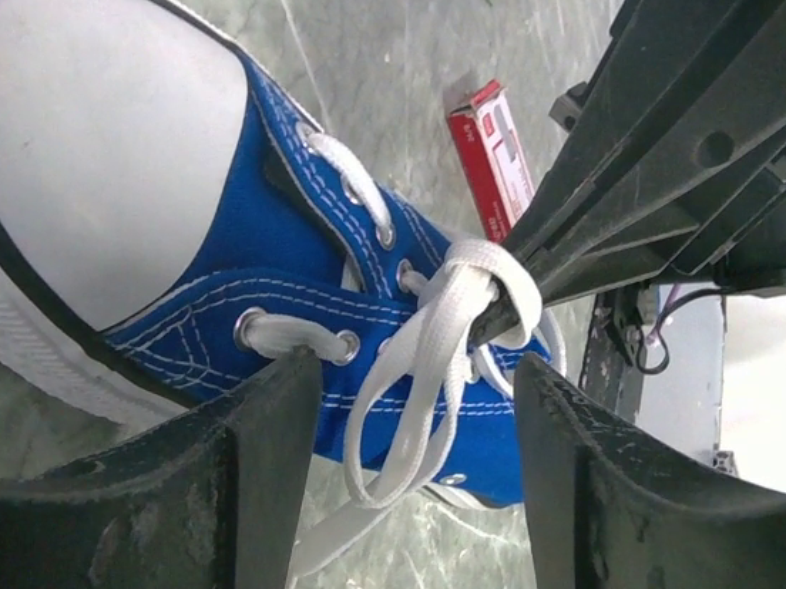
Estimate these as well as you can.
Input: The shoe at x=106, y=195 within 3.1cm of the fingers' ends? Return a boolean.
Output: False
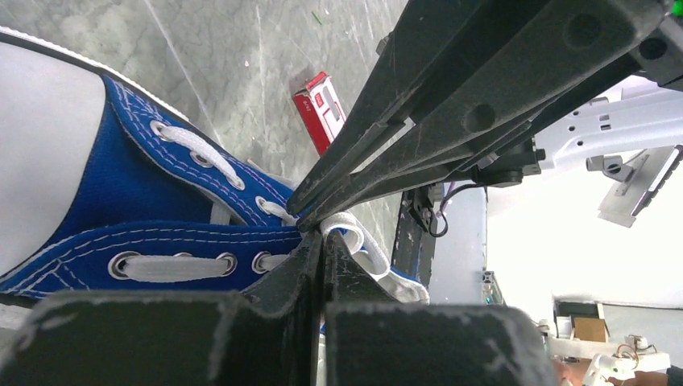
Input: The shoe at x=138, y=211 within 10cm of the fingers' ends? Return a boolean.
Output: True
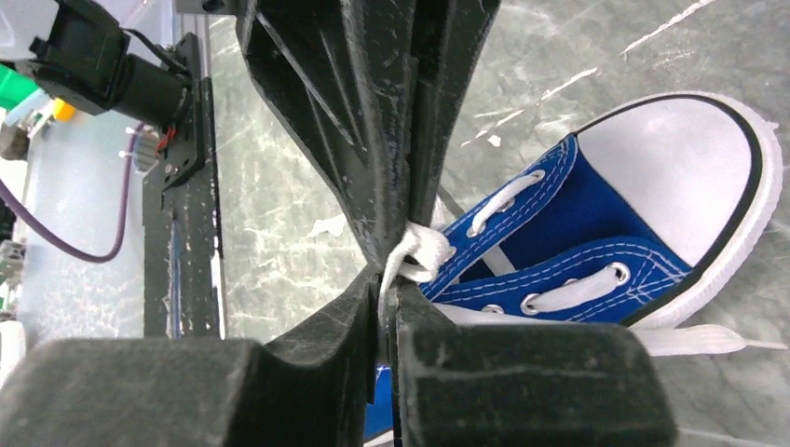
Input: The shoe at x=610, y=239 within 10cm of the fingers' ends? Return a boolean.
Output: True
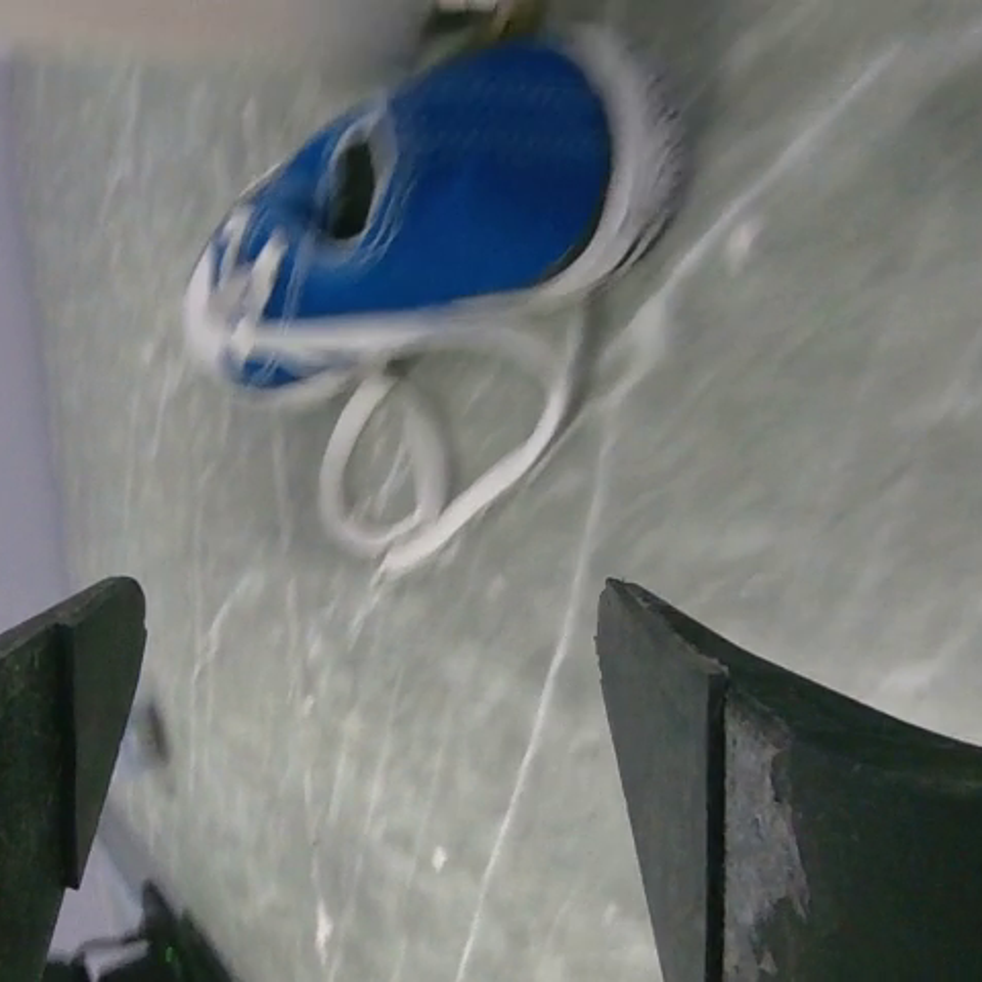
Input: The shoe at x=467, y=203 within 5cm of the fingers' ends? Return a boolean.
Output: False
